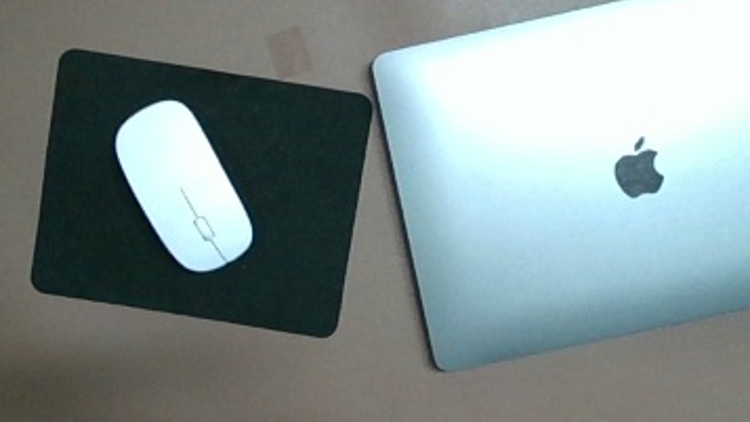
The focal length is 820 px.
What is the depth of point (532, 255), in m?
0.525
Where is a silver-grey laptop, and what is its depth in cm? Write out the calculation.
Position in the image: (652, 160)
Endpoints: (604, 8), (672, 322)
Apparent size = √((672 - 604)² + (322 - 8)²) = 321 px
Actual size ≈ 20.6 cm
Distance = focal length · actual size / apparent size = 820 · 20.6 / 321 = 52.6 cm
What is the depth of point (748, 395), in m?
0.539
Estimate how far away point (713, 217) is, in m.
0.521
